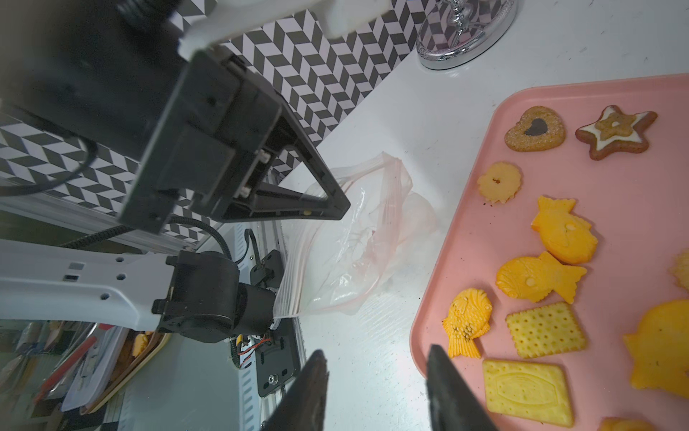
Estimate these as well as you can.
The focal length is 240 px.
Check whether the pink tray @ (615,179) sits less than 10 centimetres away from the jaw tips. nope
Please tell me how far I should go up or down in the tool frame to center on the brown star. 6.2 centimetres up
The brown star: left or right of the hand? right
Operator question: how far should I jog the arm left/right and up/down to center on the brown heart? 18.0 centimetres to the right, then 5.8 centimetres up
How long is a straight line from the fingertips to the bumpy fish cookie? around 16.0 centimetres
